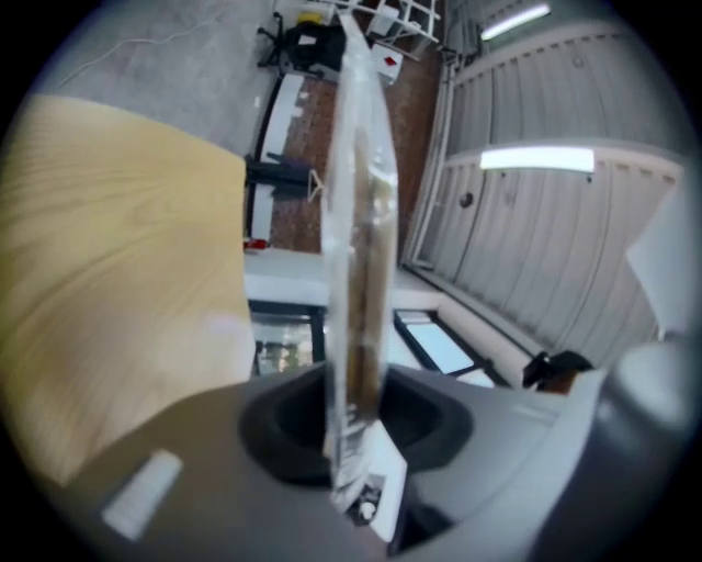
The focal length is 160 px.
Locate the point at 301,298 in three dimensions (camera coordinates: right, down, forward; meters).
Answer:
(-0.474, 0.150, 1.480)

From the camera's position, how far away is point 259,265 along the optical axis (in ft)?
5.022

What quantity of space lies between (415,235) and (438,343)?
1623 mm

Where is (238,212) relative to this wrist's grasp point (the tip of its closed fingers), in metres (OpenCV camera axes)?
(-0.273, -0.215, 0.214)

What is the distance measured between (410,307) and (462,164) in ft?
7.506

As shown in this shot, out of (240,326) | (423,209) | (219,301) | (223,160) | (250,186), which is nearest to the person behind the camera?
(223,160)

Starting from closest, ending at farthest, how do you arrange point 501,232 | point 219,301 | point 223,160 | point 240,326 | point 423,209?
point 223,160 < point 219,301 < point 240,326 < point 501,232 < point 423,209

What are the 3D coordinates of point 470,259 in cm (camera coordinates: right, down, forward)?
(154.1, -29.1, 189.4)

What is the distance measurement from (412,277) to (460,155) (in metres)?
1.972

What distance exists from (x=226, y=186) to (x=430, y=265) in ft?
8.887

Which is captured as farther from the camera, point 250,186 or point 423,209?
point 423,209

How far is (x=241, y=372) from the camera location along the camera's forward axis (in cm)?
38.5

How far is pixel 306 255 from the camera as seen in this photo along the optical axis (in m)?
2.260

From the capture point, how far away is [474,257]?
6.012 feet

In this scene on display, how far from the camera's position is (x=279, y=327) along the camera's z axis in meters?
1.479

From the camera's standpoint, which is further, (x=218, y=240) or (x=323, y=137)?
(x=323, y=137)

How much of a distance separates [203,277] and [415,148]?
3.133 meters

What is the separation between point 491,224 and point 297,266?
91.78 inches

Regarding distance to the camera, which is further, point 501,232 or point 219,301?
point 501,232

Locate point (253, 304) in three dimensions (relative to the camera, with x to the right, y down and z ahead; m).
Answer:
(-0.898, 0.209, 1.370)

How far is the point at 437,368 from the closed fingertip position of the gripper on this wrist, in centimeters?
135.3

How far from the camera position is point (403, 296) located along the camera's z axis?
1794 millimetres

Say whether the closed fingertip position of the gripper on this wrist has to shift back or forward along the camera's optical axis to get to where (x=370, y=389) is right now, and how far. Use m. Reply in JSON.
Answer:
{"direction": "back", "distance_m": 0.029}

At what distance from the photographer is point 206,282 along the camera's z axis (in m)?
0.225

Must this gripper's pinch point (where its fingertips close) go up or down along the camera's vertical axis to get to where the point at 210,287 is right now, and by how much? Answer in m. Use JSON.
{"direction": "up", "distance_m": 0.044}

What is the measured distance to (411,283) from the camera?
2.085m

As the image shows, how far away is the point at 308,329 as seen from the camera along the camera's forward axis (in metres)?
1.520
